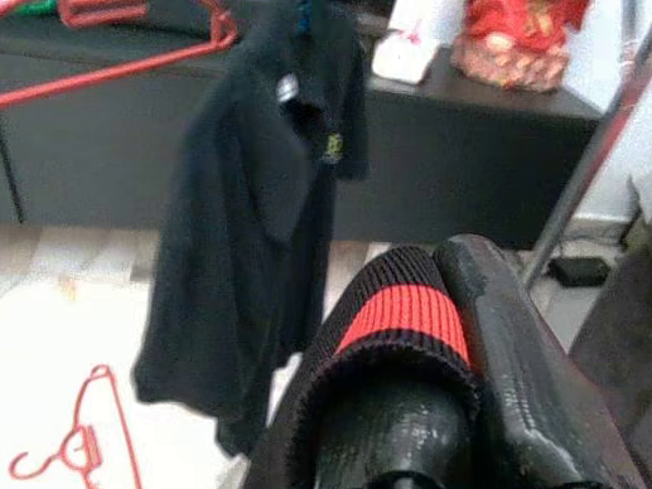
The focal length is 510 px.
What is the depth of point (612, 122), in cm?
61.3
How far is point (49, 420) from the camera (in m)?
0.871
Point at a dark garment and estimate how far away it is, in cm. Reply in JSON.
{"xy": [241, 269], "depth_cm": 48.0}
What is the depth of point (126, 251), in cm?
123.6
